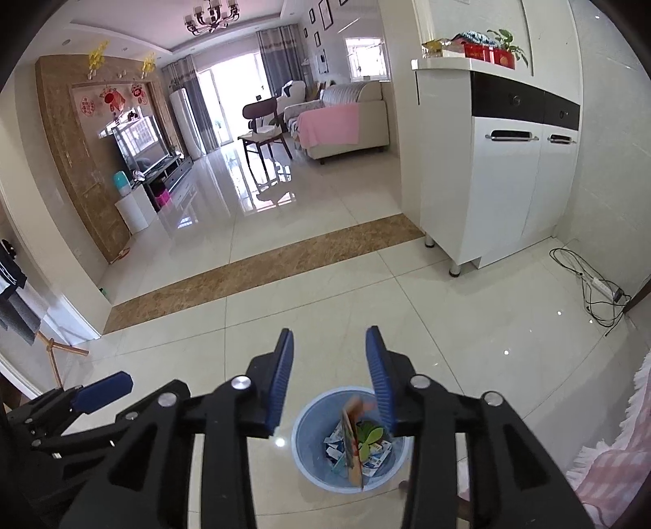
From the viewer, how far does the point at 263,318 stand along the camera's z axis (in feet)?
3.361

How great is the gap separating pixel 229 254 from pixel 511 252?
5.175ft

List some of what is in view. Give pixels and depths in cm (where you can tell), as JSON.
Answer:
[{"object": "black drawer band", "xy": [510, 99]}, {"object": "green leafy scrap", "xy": [370, 437], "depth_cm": 56.0}]

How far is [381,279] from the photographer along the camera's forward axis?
1.080 meters

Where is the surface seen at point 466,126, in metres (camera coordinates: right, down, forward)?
(0.426, -0.446, 0.585)

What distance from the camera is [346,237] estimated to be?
1348mm

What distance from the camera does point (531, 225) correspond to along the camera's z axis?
0.923m

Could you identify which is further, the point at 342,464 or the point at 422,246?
the point at 422,246

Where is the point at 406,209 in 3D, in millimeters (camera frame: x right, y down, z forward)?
(457, -364, 1368)

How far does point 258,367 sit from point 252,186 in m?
2.415

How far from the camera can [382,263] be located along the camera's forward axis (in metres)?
1.153

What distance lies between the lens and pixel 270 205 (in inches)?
72.16

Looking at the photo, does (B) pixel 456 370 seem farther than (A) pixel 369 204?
No

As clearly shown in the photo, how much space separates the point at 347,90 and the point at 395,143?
0.847 metres

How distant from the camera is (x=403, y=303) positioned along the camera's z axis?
962 millimetres

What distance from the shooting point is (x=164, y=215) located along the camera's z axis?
91.41 inches

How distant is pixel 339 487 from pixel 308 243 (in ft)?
3.854

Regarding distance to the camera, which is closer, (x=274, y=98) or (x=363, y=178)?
(x=363, y=178)
